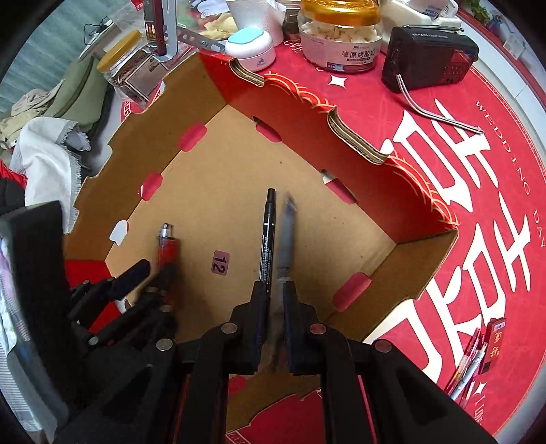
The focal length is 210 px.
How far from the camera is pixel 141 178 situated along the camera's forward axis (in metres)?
0.203

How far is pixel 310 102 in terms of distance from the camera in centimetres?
10.3

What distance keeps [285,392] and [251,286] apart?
0.328 ft

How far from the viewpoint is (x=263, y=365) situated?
171 mm

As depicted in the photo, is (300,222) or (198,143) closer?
(300,222)

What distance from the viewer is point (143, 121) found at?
0.503 feet

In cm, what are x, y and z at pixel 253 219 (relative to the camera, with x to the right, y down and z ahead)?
(-2.0, -1.2, 19.1)

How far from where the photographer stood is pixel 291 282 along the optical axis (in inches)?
4.81

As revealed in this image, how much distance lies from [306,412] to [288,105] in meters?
0.279

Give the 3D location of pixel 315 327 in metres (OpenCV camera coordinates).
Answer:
(0.016, 0.037, 0.076)

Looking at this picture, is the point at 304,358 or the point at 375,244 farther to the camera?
the point at 375,244

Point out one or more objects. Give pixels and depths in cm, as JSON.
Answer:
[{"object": "grey pen", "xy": [285, 239], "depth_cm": 18.1}, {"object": "black marker", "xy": [267, 239], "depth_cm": 17.7}]

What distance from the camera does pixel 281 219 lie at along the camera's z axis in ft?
0.606

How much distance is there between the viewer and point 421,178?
8.5 cm

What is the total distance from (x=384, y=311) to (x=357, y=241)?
0.272 ft

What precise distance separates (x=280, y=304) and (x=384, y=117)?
0.219m

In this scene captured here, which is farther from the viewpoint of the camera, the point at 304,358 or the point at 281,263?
the point at 281,263

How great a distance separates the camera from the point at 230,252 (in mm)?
191
